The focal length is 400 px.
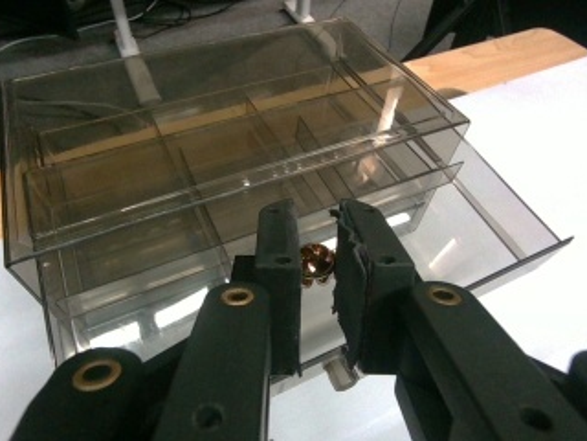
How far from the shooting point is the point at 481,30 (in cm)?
117.0

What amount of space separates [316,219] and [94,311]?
0.376 feet

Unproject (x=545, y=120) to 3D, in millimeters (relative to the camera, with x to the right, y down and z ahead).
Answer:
(250, -100, 403)

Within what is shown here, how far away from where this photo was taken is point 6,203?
0.162m

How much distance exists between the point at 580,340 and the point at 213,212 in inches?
9.82

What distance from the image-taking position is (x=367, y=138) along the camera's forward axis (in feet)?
0.678

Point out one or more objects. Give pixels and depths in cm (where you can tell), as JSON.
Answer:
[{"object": "small brass knob", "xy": [312, 260], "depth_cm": 11.2}, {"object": "smoky plastic drawer box", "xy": [193, 138]}]

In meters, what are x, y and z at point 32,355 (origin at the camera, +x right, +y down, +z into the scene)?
(-0.155, 0.080, 0.227)

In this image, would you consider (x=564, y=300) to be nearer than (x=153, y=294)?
No

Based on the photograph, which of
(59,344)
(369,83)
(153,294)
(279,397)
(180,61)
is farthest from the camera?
(369,83)

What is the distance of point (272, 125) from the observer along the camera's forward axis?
0.816 feet

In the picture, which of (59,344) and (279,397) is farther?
(279,397)

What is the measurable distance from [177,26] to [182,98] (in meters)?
1.698

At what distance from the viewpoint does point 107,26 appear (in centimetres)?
167.0

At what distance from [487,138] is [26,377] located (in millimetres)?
406

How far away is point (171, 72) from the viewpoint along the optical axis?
25.2cm

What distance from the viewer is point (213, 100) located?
10.70 inches

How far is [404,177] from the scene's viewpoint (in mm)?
228
